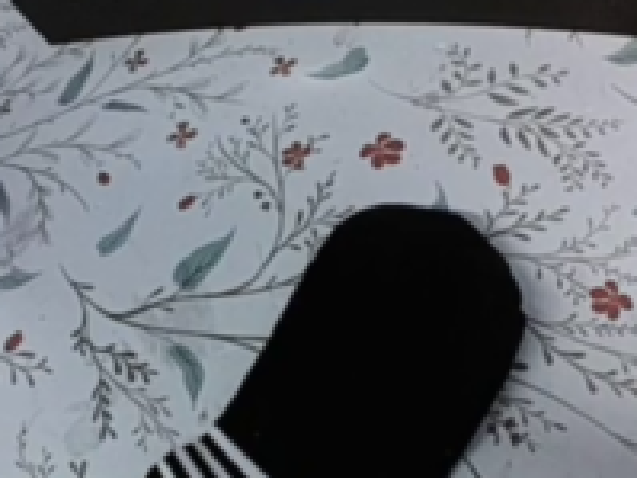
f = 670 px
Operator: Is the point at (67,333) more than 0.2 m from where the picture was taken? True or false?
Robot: True.
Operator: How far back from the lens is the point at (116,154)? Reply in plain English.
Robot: The camera is separated from the point at (116,154) by 0.304 m.
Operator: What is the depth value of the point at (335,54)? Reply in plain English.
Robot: Seen from the camera, the point at (335,54) lies at a depth of 0.292 m.
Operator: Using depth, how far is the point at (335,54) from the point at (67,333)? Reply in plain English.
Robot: The actual distance between the point at (335,54) and the point at (67,333) is close to 0.168 m.
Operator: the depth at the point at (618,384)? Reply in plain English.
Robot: The camera depth at the point at (618,384) is 0.203 m.
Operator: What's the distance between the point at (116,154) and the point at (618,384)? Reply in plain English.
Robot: As the crow flies, the point at (116,154) to the point at (618,384) is 0.235 m.
